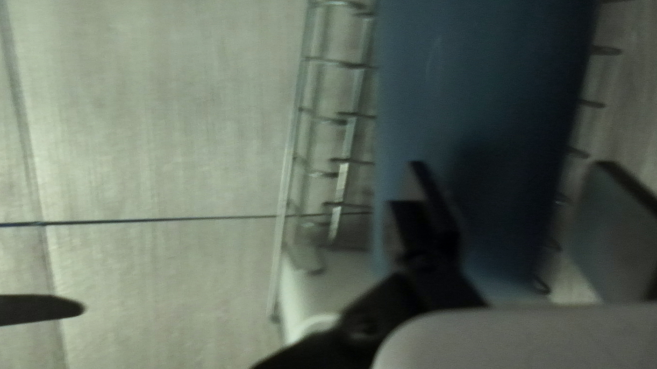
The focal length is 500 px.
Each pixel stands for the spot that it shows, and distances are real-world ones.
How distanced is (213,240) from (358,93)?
12.4cm

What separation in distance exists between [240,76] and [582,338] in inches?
9.20

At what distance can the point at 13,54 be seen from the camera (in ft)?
0.835

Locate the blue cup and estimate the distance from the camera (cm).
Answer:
(483, 69), 14.9 cm

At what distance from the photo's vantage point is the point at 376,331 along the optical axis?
0.103 meters

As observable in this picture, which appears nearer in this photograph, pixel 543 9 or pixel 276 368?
pixel 276 368

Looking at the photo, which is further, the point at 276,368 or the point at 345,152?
the point at 345,152

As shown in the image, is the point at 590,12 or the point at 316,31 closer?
the point at 590,12

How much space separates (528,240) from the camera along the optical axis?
6.33 inches

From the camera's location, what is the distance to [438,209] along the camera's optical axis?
0.424ft

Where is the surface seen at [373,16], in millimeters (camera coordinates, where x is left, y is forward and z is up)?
(-24, 280, 92)

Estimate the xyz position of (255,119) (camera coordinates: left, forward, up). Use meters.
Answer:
(0.042, 0.287, 0.037)

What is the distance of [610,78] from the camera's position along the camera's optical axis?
1.047ft

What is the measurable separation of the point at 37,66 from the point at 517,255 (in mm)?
248

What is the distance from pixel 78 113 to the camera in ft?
0.882

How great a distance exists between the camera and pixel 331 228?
311 millimetres

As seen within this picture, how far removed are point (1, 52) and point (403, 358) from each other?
0.269 m

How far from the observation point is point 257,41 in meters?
0.275
